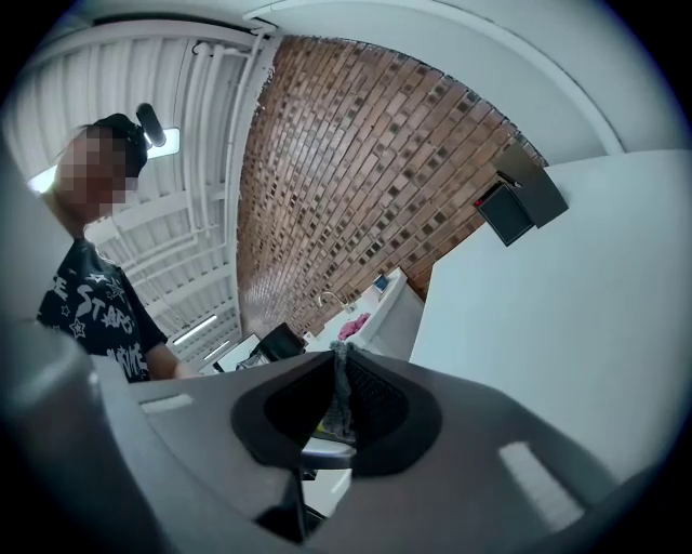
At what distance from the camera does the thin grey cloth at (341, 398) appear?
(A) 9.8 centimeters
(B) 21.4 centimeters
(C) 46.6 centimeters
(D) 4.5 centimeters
(A)
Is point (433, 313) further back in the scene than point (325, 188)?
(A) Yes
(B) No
(B)
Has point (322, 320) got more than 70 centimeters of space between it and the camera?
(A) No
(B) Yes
(B)
